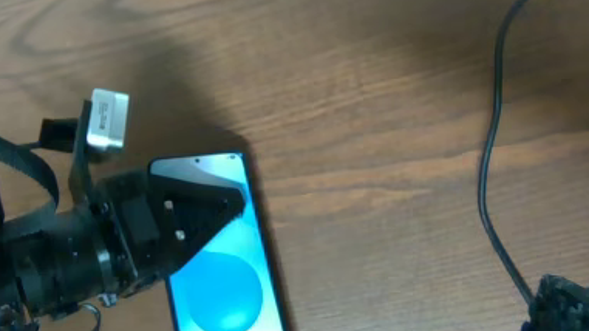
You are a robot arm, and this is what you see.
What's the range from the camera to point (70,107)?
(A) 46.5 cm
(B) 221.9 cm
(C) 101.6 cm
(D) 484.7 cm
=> (A)
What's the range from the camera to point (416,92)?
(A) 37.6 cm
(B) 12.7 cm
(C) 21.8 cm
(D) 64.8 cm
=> (A)
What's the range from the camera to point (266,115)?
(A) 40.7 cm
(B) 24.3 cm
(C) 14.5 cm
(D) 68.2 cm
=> (A)
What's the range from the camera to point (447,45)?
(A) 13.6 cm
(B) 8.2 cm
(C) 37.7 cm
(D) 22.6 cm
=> (C)
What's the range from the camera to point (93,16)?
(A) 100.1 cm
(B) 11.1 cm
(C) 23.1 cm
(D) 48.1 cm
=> (D)
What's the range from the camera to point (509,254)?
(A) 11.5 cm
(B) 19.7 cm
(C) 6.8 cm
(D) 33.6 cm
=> (D)
